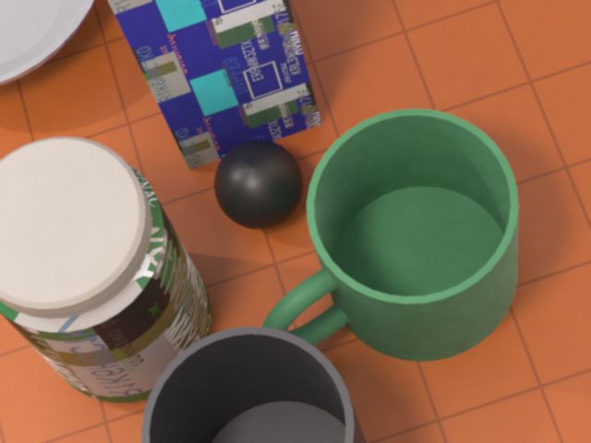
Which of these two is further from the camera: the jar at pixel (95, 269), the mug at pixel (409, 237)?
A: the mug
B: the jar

A

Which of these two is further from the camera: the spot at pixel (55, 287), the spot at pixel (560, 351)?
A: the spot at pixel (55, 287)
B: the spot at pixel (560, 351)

B

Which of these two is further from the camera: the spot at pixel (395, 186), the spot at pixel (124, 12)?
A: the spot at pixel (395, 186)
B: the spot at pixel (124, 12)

A

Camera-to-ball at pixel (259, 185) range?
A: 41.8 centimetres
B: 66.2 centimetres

B

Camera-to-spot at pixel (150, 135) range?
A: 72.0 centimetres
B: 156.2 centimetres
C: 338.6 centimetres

A

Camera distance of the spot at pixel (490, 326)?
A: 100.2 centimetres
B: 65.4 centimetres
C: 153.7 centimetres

B

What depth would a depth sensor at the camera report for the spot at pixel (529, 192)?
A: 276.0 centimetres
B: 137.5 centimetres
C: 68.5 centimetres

C

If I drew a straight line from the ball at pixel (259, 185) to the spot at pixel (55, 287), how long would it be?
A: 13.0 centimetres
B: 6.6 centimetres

A

